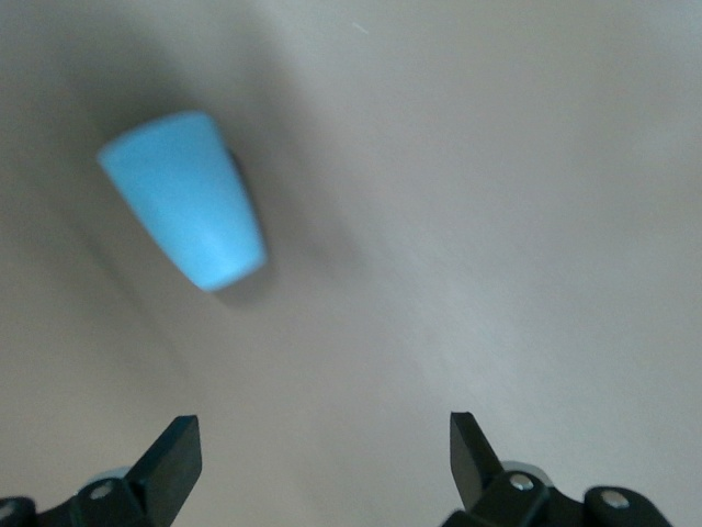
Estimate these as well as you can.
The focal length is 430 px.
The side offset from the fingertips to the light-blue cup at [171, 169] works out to 99 millimeters left.
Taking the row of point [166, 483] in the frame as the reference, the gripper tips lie above it.
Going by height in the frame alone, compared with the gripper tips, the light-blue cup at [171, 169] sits higher.
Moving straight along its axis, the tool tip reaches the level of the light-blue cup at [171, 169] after 108 millimeters.
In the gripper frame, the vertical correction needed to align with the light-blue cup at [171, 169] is 106 millimeters up.
